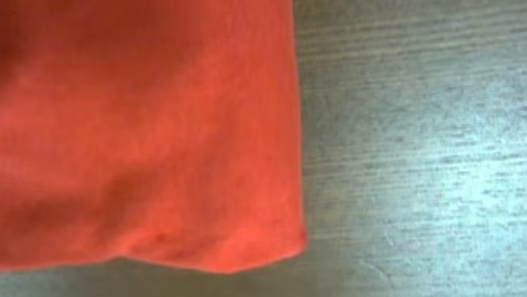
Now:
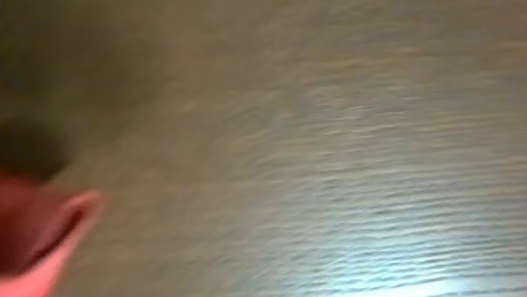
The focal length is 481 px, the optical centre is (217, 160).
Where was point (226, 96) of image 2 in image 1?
out of view
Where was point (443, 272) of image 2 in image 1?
out of view
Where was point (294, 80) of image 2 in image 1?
out of view
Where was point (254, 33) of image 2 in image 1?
out of view
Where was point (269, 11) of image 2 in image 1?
out of view
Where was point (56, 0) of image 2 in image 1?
out of view
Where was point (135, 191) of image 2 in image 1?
out of view
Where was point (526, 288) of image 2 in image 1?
out of view
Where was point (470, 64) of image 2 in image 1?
out of view
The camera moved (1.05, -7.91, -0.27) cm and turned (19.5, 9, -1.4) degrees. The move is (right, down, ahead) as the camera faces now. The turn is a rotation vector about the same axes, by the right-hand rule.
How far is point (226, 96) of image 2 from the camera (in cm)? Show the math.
Match in image 1: out of view, so can't triangulate
Estimated depth ≈ 15.2 cm
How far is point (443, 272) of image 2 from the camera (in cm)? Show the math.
Match in image 1: out of view, so can't triangulate
Estimated depth ≈ 16.8 cm
